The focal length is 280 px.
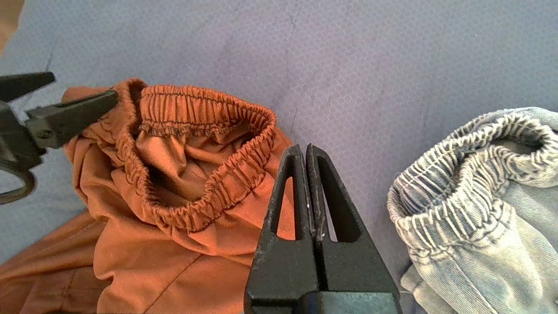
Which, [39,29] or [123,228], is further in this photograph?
[39,29]

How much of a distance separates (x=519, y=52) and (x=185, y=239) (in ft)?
1.372

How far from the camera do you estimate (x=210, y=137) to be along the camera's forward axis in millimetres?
251

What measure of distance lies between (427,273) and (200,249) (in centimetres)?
19.5

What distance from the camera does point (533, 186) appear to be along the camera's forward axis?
238 millimetres

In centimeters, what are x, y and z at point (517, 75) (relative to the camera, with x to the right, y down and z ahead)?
(27.5, -9.9, 32.0)

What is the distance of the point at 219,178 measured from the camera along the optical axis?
21.0 cm

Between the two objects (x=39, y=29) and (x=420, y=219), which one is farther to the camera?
(x=39, y=29)

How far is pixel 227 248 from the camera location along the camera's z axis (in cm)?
21.7

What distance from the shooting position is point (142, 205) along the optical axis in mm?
216

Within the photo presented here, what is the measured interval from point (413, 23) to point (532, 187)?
0.225 metres

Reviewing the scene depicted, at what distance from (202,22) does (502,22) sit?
1.223ft

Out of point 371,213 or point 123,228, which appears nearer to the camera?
point 123,228

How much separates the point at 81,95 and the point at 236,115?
150 mm

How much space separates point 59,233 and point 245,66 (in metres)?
0.277

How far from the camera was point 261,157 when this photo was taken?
0.721 feet

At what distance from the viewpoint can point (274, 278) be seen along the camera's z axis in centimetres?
7.2

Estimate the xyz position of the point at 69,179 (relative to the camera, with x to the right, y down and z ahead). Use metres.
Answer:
(-0.242, 0.020, 0.317)

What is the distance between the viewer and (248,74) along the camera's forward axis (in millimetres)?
345

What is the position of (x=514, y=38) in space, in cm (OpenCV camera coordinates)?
(28.0, -14.7, 32.9)

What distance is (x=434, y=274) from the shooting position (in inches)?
9.42
